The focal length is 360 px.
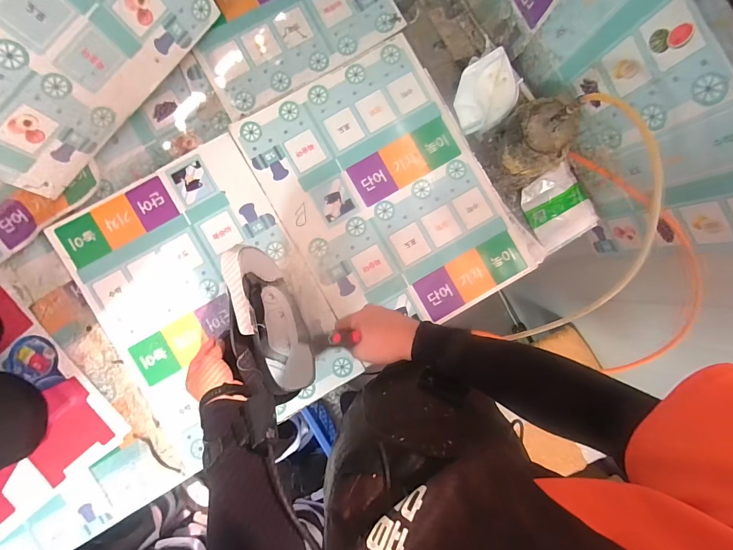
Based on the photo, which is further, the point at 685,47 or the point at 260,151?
the point at 260,151

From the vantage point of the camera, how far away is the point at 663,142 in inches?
20.82

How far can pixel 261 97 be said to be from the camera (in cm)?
71.3

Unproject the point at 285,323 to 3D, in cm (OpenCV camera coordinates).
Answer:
(-15.2, 9.1, 67.4)

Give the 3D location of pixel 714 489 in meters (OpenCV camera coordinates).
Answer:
(0.213, 0.131, 0.215)

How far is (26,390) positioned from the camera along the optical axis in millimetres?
673

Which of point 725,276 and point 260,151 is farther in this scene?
point 260,151

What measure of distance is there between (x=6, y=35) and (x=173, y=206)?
301 millimetres

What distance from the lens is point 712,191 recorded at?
511 millimetres

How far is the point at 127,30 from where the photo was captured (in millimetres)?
591

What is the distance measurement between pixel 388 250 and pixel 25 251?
699mm

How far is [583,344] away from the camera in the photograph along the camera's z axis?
1.054m

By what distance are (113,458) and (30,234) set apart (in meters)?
0.459

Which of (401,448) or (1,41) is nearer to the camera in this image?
(401,448)

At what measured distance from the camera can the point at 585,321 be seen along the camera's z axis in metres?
0.991

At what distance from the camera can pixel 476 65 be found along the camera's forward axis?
26.83 inches

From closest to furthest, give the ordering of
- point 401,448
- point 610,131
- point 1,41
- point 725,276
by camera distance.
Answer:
point 401,448 < point 1,41 < point 725,276 < point 610,131

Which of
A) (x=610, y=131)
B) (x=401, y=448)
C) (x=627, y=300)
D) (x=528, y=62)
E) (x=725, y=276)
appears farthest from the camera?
(x=627, y=300)

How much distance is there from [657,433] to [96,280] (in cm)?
85.8

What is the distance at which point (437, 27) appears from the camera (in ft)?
2.384

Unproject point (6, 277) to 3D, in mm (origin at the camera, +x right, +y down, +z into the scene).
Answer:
(-692, 4, 701)

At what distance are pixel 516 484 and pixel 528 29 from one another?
729 millimetres

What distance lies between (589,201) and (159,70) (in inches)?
33.96
